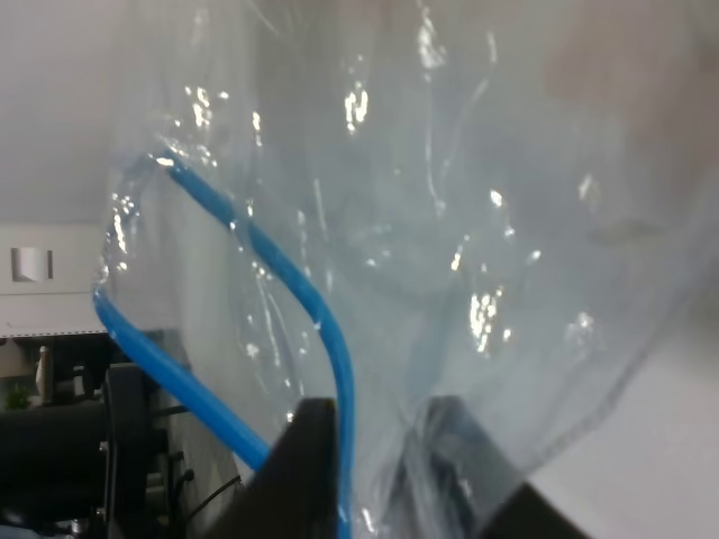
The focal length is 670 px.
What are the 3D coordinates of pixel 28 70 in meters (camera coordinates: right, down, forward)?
(-0.399, -0.248, 0.831)

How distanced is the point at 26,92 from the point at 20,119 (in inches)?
1.53

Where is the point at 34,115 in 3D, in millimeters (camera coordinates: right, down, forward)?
(-411, -203, 869)

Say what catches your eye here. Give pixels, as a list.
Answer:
- strip (294, 276)

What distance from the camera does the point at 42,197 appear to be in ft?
3.142

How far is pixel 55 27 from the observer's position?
809 mm

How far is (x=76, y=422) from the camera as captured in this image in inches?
21.76

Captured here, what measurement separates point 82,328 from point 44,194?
78.6 cm

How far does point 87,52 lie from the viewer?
2.741 feet

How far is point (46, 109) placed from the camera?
86.9 centimetres

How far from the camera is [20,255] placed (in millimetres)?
1553

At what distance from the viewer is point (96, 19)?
2.677 feet

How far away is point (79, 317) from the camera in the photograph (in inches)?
65.26
